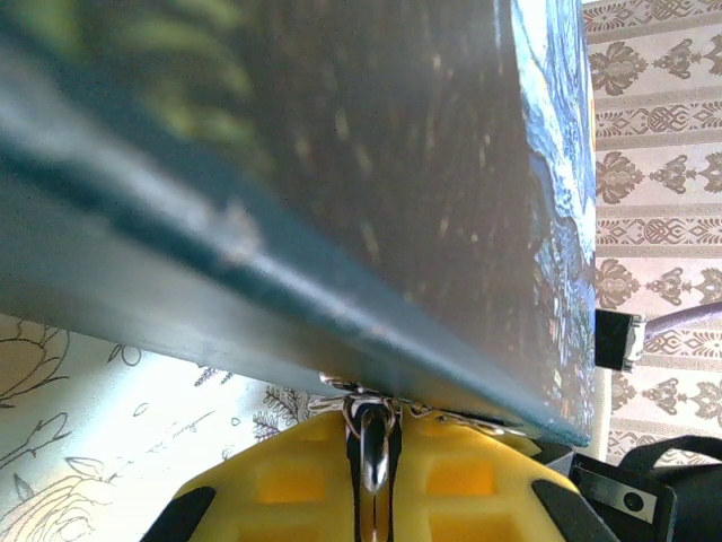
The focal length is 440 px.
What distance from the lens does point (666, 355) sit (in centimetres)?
55.6

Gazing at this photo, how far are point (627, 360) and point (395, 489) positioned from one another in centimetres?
14.8

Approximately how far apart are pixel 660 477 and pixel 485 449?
0.609 feet

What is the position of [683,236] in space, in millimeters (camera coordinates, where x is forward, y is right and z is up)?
(545, 399, 44)

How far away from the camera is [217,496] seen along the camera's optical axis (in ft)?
0.201

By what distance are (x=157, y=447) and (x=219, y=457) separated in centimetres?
2.5

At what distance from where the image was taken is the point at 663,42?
54.6 cm

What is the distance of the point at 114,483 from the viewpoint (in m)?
0.095

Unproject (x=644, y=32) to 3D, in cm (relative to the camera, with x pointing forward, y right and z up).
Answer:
(55.4, 35.7, 30.5)

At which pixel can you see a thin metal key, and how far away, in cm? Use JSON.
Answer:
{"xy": [373, 443], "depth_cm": 7.0}

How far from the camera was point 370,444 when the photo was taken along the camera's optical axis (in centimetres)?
7.0

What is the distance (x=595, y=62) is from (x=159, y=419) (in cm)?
66.9

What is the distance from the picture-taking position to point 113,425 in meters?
0.094

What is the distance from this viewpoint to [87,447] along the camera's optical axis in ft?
0.291

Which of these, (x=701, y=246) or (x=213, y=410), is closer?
(x=213, y=410)

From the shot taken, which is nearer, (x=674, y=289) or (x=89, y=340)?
(x=89, y=340)

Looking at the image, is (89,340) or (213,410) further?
(213,410)

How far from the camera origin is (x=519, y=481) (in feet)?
0.207
